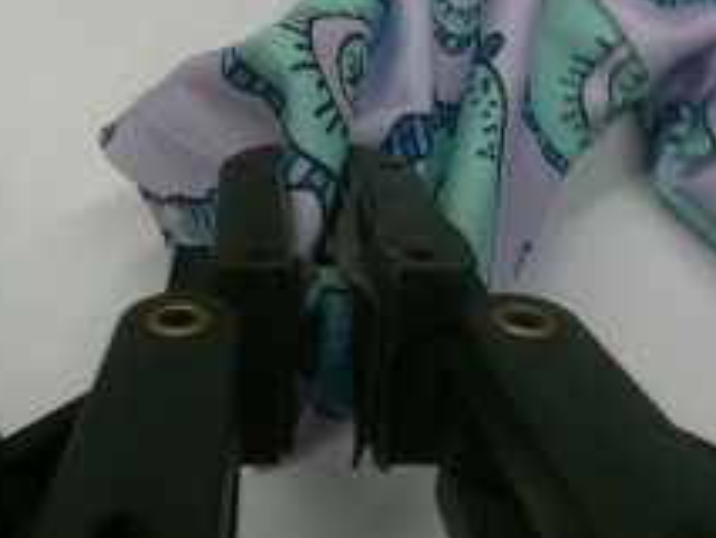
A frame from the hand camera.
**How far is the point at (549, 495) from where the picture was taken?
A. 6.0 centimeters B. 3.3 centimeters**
A

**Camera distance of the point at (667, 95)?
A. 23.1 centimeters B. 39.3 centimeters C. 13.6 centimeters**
C

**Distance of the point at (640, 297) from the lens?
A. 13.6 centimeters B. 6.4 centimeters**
A

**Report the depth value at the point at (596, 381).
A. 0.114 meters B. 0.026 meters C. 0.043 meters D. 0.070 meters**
D

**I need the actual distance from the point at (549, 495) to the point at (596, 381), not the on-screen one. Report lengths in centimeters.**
1.4 centimeters

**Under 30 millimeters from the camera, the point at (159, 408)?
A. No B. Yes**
A

